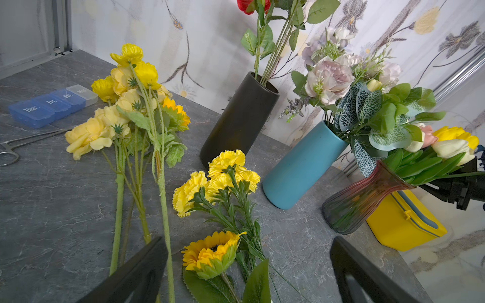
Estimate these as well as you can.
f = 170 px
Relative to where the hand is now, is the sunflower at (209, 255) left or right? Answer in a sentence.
Measured against the claw, the sunflower at (209, 255) lies left.
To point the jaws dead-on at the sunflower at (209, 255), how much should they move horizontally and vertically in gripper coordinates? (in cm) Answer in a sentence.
Aligning the claw with the sunflower at (209, 255) in the gripper's frame takes 4.6 centimetres to the left and 11.7 centimetres down.
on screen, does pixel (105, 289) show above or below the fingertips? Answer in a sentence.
Pixel (105, 289) appears below the fingertips in the picture.
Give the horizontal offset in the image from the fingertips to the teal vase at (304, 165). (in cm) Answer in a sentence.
The lateral move that lines the hand up with the teal vase at (304, 165) is 12.1 centimetres to the right.
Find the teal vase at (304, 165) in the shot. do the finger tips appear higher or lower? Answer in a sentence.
In the shot, the finger tips appear lower than the teal vase at (304, 165).
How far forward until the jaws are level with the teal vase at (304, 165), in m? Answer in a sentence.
In the pointing direction, the distance still to close between the jaws and the teal vase at (304, 165) is 0.241 metres.
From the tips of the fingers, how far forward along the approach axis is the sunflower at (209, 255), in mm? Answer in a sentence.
For the fingertips to be even with the sunflower at (209, 255), the arm must advance 71 millimetres.
